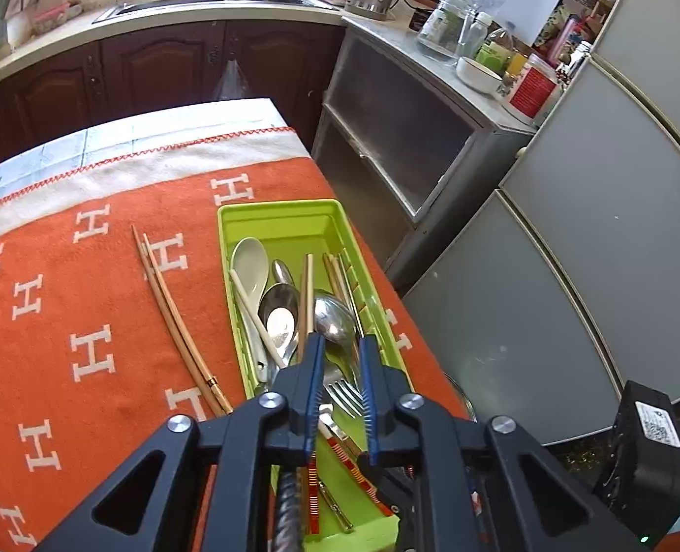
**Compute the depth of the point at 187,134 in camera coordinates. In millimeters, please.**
approx. 360 mm

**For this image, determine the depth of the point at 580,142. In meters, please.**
approx. 0.343 m

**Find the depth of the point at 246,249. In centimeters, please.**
approx. 25.6 cm

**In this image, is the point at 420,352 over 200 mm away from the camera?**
yes

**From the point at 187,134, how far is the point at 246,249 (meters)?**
approx. 0.248 m

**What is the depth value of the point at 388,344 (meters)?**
approx. 0.234 m

